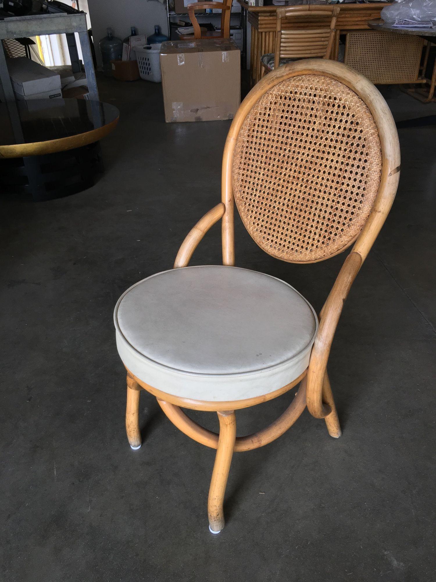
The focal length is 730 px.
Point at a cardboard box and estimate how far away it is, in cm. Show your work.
Position in the image: (200, 79)
Opposite edges: (191, 120), (210, 39)
Span in pixels = √((210 - 191)² + (120 - 39)²) = 83 px
True span ≈ 57.1 cm
Depth = focal length · true span / span in pixels = 730 · 57.1 / 83 = 502.2 cm
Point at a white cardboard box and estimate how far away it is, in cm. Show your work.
Position in the image: (32, 78)
Opposite edges: (7, 68), (60, 89)
Span in pixels = √((60 - 7)² + (89 - 68)²) = 57 px
True span ≈ 36.3 cm
Depth = focal length · true span / span in pixels = 730 · 36.3 / 57 = 464.9 cm
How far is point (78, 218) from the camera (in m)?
3.846
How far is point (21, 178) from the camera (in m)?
3.941
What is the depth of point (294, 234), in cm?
264.5
